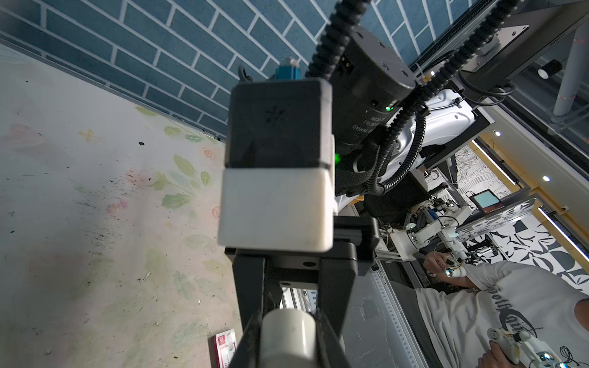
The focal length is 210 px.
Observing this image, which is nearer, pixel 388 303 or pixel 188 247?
pixel 188 247

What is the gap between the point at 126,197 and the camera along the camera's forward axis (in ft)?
1.026

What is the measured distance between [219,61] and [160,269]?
40.5 cm

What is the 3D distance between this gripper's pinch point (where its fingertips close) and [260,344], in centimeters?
2.4

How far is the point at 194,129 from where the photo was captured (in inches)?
19.45

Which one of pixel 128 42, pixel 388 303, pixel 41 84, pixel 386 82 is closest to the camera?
pixel 386 82

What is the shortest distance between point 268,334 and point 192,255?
12.00 inches

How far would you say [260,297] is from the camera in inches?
4.49

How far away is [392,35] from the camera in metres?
0.480

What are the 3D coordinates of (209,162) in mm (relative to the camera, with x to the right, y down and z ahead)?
(-177, -78, 470)

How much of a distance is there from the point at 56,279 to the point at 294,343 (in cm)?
29.8

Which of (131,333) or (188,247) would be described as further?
(188,247)

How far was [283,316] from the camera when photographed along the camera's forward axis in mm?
76

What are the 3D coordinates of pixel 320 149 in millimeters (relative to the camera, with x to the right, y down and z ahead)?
(8, -12, 52)

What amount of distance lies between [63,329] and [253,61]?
0.509 metres

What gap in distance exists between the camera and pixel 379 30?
1.522 feet

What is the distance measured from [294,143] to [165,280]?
0.318m

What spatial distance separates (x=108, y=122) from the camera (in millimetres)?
355

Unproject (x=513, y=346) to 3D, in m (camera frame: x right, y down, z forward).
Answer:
(0.760, 0.453, 0.689)

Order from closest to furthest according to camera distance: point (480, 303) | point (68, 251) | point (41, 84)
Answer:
point (68, 251)
point (41, 84)
point (480, 303)

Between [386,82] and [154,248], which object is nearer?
[386,82]

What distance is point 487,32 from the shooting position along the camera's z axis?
0.343ft

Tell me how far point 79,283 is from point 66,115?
24.7 centimetres

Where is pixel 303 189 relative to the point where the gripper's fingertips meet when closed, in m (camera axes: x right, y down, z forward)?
(0.005, -0.053, -0.043)

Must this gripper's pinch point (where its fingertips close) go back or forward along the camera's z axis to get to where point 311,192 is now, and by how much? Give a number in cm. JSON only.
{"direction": "back", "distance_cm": 4.3}

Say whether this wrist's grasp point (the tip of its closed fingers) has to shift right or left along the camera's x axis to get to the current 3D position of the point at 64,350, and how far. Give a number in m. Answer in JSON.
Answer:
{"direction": "left", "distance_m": 0.220}

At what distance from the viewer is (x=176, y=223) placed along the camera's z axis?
0.344m
